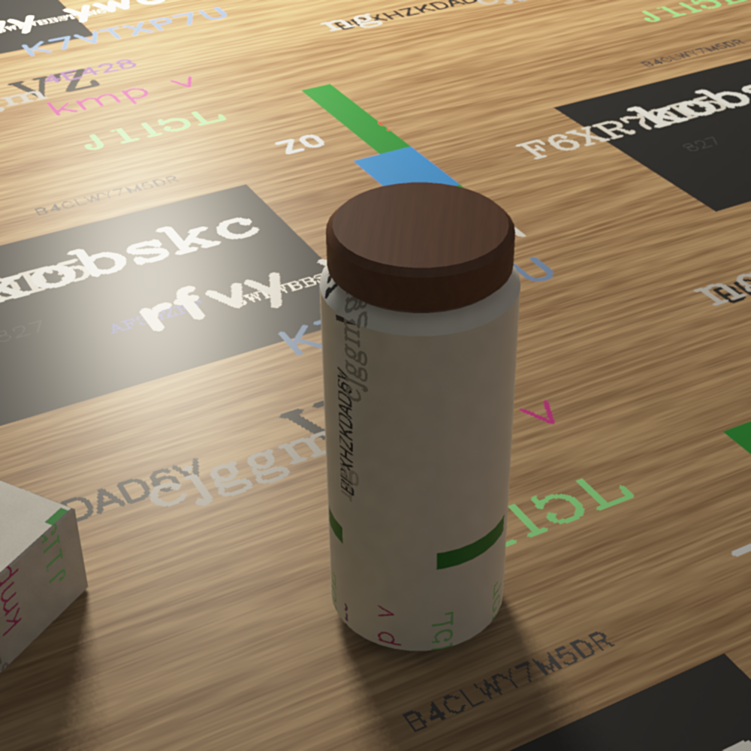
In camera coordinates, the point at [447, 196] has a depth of 43 cm.
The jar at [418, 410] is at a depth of 42 cm.
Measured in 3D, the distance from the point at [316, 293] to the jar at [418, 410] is 26 cm.
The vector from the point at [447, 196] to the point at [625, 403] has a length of 20 cm.
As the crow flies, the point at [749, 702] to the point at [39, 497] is 25 cm.
